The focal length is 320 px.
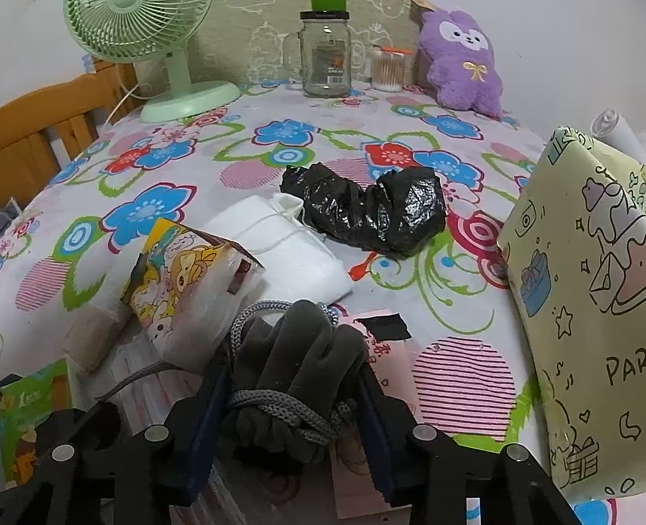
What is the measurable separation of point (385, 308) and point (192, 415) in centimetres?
11.4

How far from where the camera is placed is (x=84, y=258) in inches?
7.68

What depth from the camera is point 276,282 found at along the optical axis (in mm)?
150

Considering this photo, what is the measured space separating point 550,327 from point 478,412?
0.171ft

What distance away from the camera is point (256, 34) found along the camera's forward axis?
1.577ft

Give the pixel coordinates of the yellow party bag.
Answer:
(617, 308)

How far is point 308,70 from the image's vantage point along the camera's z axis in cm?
42.0

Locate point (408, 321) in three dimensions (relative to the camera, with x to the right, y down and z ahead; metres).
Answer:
(0.044, 0.030, 0.161)

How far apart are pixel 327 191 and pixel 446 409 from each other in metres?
0.140

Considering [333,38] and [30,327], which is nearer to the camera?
[30,327]

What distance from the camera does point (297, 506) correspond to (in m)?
0.096

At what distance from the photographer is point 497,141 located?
35.9 centimetres

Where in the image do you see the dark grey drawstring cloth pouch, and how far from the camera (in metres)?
(298, 377), 0.099 metres

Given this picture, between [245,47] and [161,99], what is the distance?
18.8cm

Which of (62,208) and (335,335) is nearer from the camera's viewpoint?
(335,335)

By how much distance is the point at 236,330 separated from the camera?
4.70 inches

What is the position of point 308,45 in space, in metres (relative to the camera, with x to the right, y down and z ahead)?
(-0.013, -0.316, 0.391)

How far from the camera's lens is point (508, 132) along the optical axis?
0.395m

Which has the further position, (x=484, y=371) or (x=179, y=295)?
(x=484, y=371)
